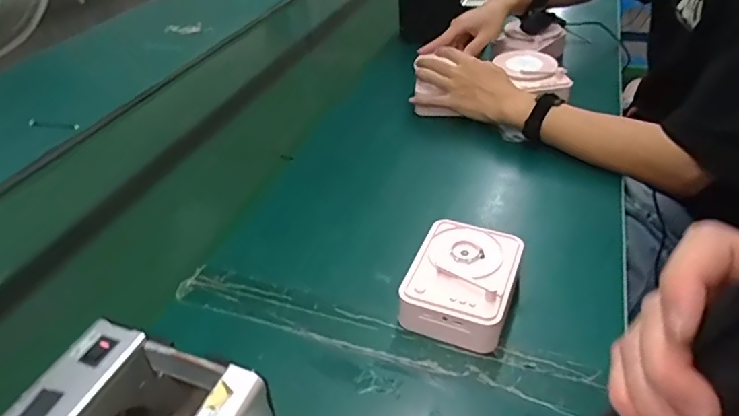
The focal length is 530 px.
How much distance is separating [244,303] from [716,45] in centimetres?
75.2

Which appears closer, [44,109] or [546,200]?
[546,200]

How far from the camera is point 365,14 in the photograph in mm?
1110

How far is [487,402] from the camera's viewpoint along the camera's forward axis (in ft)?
1.47

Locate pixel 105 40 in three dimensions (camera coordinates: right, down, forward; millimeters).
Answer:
(-561, -357, 1117)

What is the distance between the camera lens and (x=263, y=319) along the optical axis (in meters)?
0.53

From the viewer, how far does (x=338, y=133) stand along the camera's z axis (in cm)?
81.9

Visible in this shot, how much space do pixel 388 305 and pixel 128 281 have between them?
55.7 centimetres

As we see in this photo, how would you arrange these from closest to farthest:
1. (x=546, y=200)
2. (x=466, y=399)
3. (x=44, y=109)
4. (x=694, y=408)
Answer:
1. (x=694, y=408)
2. (x=466, y=399)
3. (x=546, y=200)
4. (x=44, y=109)

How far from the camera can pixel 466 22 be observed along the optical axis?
85.7 cm

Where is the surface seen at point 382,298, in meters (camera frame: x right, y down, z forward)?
(0.014, 0.093, 0.541)

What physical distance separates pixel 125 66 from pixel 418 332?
0.97 metres

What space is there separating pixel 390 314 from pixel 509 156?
34.2cm

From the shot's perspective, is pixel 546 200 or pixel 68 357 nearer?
pixel 68 357

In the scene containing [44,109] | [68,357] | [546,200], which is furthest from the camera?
[44,109]

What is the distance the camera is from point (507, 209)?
0.65m

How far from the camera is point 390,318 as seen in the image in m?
0.52

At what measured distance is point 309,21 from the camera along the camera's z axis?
5.902ft

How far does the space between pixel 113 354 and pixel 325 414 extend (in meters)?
0.19

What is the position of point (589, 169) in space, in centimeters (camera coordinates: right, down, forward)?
(29.7, -5.1, 70.8)

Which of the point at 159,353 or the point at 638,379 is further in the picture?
the point at 159,353

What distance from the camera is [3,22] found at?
1.22 m
